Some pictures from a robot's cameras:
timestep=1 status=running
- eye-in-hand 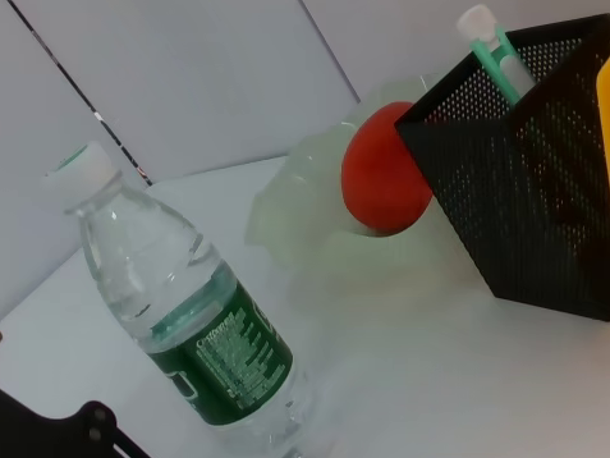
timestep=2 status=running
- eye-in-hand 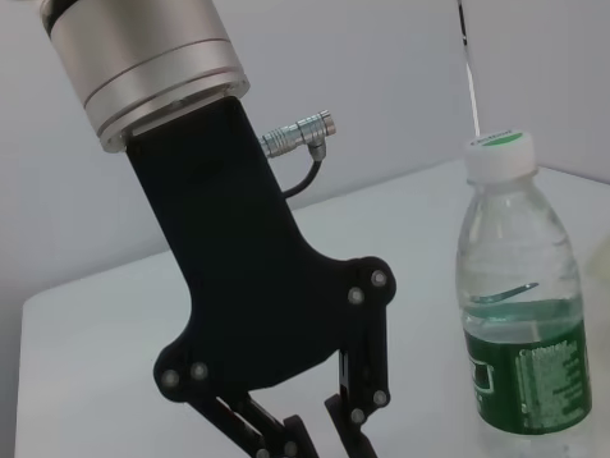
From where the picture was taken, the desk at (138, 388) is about 60.1 cm away.
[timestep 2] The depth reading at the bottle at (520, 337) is 38.2 cm.
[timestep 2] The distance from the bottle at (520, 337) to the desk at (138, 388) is 32.9 cm.
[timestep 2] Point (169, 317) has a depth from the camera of 71.9 cm.
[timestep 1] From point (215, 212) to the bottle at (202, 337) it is 40.3 cm.
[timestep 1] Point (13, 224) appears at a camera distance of 89.1 cm.
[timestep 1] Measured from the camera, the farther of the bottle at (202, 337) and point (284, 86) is point (284, 86).
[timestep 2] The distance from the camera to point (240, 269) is 27.4 cm.
